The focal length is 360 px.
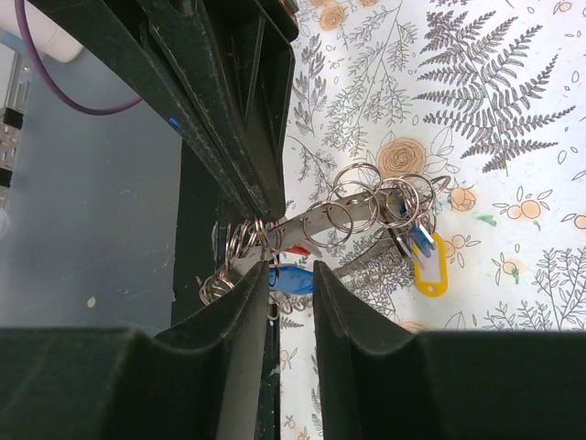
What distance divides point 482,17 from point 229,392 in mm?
343

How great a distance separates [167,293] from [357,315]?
327 millimetres

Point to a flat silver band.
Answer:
[298,226]

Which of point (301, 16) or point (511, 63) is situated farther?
point (301, 16)

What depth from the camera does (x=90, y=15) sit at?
0.358ft

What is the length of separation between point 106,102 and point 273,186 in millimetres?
480

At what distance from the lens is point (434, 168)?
0.917 ft

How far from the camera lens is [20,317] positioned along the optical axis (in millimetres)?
491

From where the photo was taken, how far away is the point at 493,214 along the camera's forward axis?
253 mm

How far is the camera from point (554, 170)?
242 mm

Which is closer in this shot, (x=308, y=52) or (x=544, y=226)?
(x=544, y=226)

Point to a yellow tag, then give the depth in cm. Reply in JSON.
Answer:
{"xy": [429, 271], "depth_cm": 26.4}

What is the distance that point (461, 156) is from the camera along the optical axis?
272 millimetres

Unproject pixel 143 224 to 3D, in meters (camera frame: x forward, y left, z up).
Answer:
(0.417, 0.175, 0.000)

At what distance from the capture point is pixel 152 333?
1.223ft

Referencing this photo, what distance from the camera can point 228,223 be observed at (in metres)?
0.358

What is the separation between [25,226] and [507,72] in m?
0.642

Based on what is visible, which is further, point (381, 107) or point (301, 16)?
point (301, 16)

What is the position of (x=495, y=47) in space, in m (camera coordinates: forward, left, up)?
(0.279, -0.159, 0.138)
